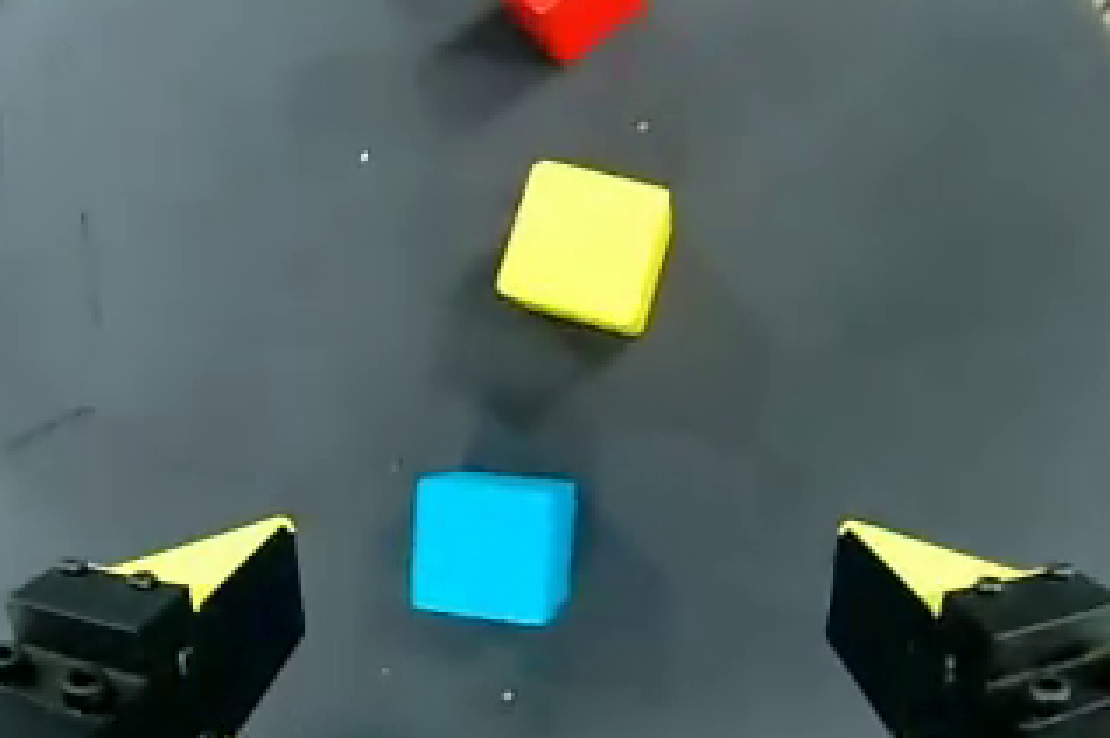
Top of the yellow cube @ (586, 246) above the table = 0.029 meters
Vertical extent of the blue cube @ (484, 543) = 0.028 meters
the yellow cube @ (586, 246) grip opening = 0.032 meters
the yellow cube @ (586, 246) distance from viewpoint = 0.154 meters
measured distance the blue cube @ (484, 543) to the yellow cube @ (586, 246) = 0.067 meters
